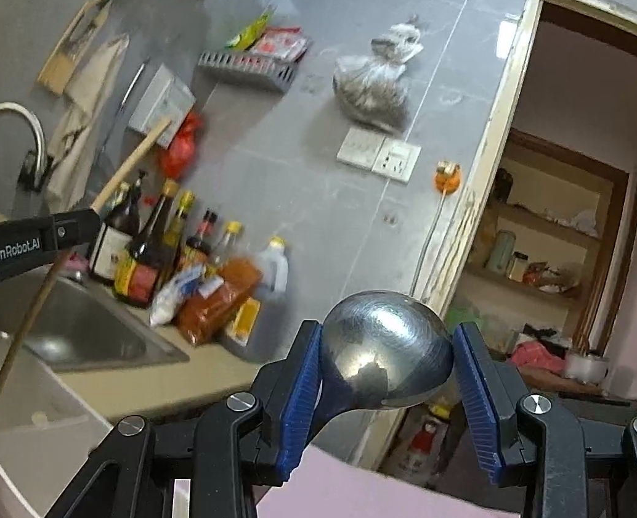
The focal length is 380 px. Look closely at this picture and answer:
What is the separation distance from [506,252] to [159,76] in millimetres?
1841

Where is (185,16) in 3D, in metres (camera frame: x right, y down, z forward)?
(-0.365, -0.592, 0.776)

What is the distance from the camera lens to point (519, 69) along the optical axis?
2.429 feet

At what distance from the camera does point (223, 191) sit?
3.014 feet

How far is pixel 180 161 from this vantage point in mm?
895

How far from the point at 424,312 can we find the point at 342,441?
2.391 feet

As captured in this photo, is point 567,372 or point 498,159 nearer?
point 498,159

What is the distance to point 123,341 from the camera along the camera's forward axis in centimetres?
61.5

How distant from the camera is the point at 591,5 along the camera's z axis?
0.69 metres

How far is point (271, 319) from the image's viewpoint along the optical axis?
0.76 m

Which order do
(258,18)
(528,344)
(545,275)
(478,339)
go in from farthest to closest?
1. (545,275)
2. (528,344)
3. (258,18)
4. (478,339)

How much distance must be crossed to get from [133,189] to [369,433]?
0.73 m

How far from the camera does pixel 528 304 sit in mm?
1841

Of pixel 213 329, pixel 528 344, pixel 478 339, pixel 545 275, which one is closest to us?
pixel 478 339

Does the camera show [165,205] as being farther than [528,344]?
No

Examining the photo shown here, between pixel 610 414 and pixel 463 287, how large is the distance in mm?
1182

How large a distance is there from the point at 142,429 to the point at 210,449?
0.02 m

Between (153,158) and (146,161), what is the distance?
0.02m

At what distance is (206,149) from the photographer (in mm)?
961

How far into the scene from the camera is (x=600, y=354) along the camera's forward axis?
1.43 meters

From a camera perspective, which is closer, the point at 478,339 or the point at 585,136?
the point at 478,339

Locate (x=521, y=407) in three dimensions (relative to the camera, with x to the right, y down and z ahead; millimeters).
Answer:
(44, 35, 72)

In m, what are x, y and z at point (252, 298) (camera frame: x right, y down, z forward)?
(-0.131, 0.078, 0.737)
